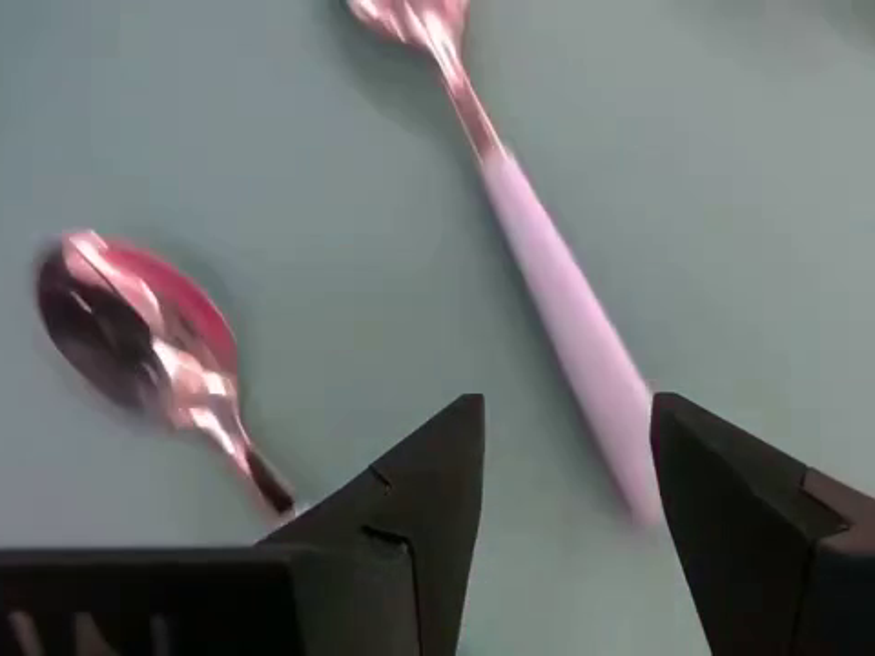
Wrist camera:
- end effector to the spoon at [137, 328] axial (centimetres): 3
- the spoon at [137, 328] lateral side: left
